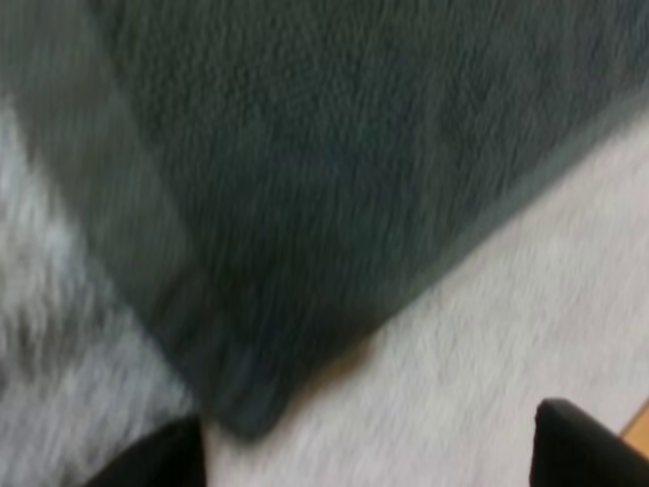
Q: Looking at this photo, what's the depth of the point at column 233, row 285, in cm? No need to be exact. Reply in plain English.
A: The range from the camera to the point at column 233, row 285 is 11 cm.
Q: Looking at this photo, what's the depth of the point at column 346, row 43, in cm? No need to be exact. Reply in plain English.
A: The range from the camera to the point at column 346, row 43 is 11 cm.
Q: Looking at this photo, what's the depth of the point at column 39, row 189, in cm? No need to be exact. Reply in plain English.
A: The range from the camera to the point at column 39, row 189 is 8 cm.
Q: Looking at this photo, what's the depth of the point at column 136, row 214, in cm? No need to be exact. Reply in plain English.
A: The range from the camera to the point at column 136, row 214 is 9 cm.
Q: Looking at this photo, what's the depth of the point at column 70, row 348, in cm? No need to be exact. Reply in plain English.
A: The range from the camera to the point at column 70, row 348 is 9 cm.
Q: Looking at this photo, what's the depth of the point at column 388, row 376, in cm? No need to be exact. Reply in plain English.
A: The range from the camera to the point at column 388, row 376 is 15 cm.
